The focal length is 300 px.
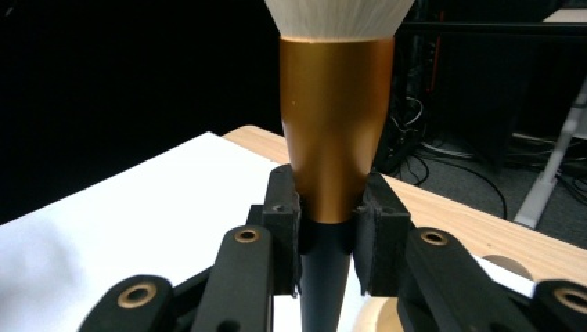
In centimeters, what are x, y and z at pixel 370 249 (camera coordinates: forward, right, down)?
(7.6, 1.9, 2.1)

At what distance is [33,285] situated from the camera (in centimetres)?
34.4

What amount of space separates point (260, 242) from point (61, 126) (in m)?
0.862

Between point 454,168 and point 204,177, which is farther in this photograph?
point 454,168

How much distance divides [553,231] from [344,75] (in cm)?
155.4

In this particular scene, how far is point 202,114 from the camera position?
1.019 metres

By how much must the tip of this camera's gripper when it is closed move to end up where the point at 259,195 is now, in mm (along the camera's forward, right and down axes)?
(321, -57, 37)

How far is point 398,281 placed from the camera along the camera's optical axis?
2.96 inches

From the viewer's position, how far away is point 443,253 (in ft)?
0.205

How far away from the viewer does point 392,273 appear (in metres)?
0.075

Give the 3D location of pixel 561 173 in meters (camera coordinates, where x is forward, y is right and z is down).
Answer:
(1.438, 1.292, 0.038)

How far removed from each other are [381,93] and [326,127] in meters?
0.015

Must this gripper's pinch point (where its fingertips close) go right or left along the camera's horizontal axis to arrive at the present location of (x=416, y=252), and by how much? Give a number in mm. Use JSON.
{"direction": "right", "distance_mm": 17}

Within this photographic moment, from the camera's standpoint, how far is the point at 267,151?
0.575 meters

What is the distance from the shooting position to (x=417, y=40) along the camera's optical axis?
1570mm

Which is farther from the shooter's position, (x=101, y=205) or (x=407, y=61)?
(x=407, y=61)

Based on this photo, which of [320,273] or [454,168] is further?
[454,168]

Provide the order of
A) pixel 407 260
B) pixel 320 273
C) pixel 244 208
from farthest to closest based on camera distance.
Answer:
1. pixel 244 208
2. pixel 320 273
3. pixel 407 260

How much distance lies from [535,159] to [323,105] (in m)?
1.917

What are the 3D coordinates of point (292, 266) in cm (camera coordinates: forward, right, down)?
(7.6, 0.0, 2.5)

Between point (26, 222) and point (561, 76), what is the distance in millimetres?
1817

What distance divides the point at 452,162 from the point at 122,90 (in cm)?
158.7

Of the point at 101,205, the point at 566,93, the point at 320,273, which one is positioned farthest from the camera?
the point at 566,93

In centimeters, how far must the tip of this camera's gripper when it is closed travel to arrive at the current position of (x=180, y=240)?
31.7

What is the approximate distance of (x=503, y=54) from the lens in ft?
3.934

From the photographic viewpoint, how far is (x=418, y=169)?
1.627 m

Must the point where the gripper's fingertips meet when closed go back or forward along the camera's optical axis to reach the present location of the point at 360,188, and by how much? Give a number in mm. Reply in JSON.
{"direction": "back", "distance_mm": 30}
